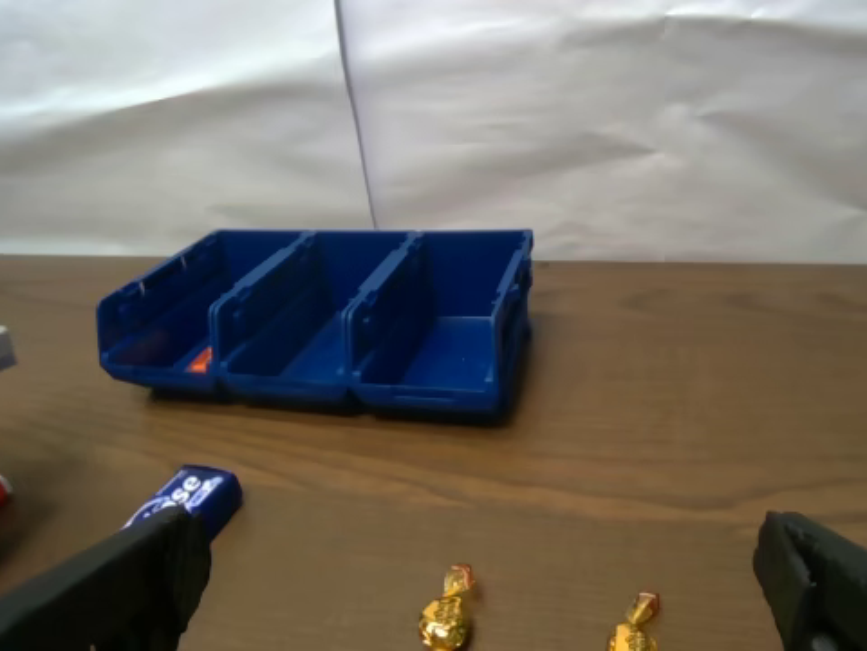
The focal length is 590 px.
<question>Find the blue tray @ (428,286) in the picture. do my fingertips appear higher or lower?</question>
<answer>Lower.</answer>
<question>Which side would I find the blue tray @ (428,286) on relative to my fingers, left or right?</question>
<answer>Left.</answer>
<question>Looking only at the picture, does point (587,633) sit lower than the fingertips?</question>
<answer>Yes.</answer>
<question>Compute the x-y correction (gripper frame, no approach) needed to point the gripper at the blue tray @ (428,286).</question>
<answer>5.6 cm left, 12.6 cm down.</answer>
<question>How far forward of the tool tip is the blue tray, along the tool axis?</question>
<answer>About 37.5 cm.</answer>
